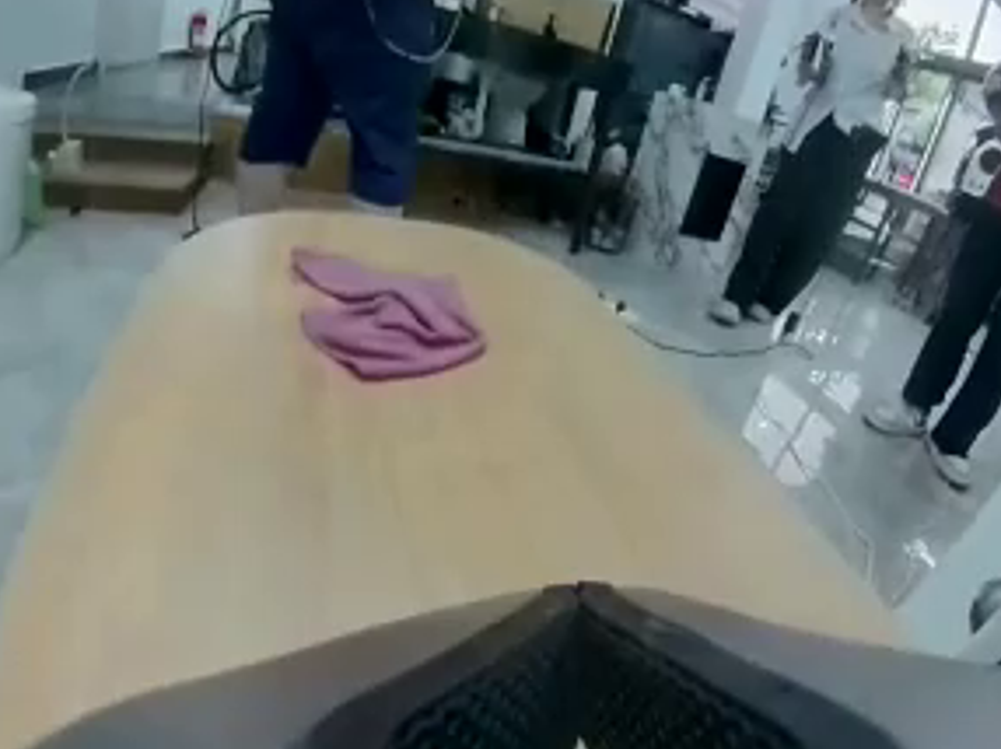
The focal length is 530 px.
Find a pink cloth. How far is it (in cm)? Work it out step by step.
Position in the image: (397, 327)
Opposite edges: (317, 311), (485, 346)
Apparent span = sqrt((485 - 317)^2 + (346 - 311)^2) = 172 px
Real span ≈ 15.0 cm
Depth = focal length * real span / apparent span = 530 * 15.0 / 172 = 46.2 cm
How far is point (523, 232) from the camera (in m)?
2.36
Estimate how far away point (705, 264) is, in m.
2.54
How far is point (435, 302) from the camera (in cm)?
49.4
